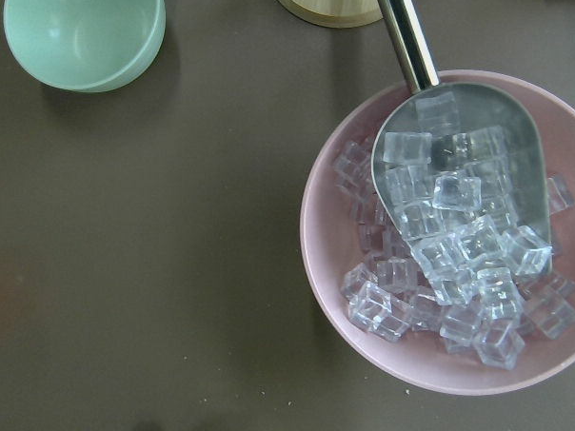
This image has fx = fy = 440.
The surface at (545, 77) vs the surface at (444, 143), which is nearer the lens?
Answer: The surface at (444, 143)
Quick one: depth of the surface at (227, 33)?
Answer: Around 395mm
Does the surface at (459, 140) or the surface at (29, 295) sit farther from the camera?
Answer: The surface at (29, 295)
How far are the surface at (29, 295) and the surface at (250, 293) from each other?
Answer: Around 209mm
